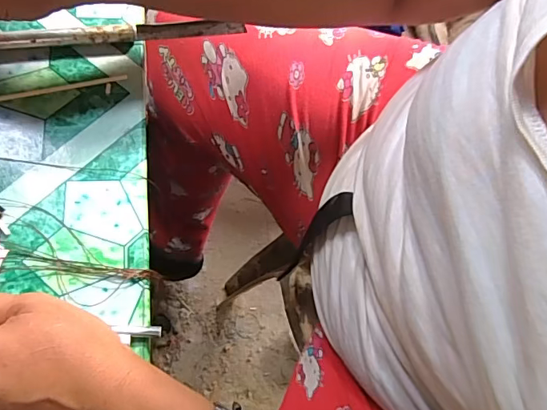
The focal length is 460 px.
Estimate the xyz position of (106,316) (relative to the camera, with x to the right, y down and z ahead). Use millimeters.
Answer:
(-101, 67, 264)

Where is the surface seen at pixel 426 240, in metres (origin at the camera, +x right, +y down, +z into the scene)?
(0.081, 0.019, 0.269)

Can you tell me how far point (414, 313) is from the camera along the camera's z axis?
0.287 metres

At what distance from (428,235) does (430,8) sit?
161 mm

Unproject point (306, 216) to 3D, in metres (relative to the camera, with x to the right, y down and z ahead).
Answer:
(0.029, 0.011, 0.467)

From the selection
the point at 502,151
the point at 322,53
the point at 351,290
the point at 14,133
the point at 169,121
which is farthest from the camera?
the point at 169,121

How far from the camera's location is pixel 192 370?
0.824 meters

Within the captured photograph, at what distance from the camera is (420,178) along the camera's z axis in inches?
10.31

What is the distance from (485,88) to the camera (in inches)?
8.88

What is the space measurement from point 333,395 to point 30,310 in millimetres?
262

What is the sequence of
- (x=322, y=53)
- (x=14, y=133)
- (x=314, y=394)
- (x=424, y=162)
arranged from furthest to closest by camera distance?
(x=322, y=53) > (x=314, y=394) > (x=14, y=133) > (x=424, y=162)

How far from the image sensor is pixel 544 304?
194 mm

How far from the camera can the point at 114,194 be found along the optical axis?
293mm

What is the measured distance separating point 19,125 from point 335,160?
0.892 ft

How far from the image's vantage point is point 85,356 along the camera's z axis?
21.3 centimetres

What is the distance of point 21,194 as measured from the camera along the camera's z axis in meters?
0.277

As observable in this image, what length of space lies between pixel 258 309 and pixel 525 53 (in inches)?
29.75

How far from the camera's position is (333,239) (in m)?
0.386

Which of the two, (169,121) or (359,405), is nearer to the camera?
(359,405)

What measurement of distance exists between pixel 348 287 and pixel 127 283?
0.567 ft

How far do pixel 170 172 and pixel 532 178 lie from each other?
435 mm

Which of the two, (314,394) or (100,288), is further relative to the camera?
(314,394)

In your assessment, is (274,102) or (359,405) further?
(274,102)
